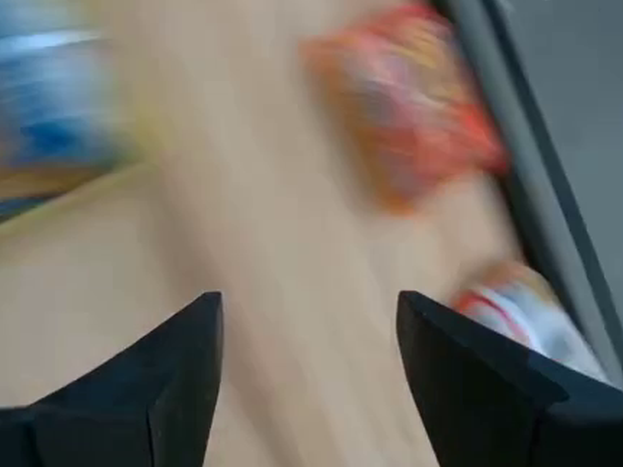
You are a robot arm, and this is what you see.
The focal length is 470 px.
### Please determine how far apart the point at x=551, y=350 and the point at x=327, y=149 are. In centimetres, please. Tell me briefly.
About 23.0 centimeters, straight-line.

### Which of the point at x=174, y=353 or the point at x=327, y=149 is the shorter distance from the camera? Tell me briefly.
The point at x=174, y=353.

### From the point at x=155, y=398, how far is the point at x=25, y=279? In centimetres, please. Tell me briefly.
Somewhere around 26.0 centimeters.

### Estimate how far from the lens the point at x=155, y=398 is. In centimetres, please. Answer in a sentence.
Its depth is about 5.8 centimeters.

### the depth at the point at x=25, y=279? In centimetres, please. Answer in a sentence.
Its depth is about 26.8 centimeters.

